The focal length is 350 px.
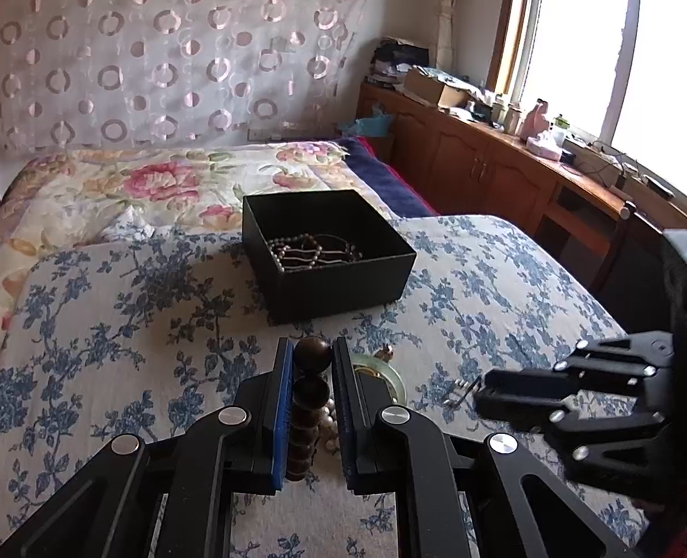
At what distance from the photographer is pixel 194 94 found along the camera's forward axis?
167.6 cm

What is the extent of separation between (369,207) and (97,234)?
2.372 ft

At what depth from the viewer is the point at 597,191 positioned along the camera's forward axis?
1.090 metres

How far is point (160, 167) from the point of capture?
3.544ft

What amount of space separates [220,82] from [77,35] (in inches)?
36.39

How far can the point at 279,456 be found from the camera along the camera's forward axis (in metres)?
0.071

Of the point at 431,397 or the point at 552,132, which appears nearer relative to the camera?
the point at 431,397

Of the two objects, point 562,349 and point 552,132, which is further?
point 552,132

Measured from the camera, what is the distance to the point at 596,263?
1393 millimetres

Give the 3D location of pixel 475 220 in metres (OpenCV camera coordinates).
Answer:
(0.209, -0.089, 0.518)

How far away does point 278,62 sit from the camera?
1774mm

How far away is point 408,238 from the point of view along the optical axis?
0.433m

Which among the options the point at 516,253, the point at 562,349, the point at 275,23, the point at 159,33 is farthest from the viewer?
the point at 275,23

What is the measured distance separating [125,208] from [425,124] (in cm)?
153.4

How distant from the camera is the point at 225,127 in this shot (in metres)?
1.895

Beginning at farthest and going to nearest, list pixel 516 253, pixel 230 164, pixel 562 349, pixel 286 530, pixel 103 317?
pixel 230 164
pixel 516 253
pixel 562 349
pixel 103 317
pixel 286 530

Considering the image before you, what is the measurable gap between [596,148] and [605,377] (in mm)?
1736

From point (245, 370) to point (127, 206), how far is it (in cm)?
85.5

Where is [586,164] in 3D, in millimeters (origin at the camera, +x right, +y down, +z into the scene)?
(1171, -516, 1310)

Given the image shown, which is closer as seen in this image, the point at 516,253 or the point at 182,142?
the point at 516,253

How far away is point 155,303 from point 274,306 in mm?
107

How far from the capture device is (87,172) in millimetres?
953

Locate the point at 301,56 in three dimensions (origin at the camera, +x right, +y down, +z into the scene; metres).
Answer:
(-0.229, -1.339, 1.801)
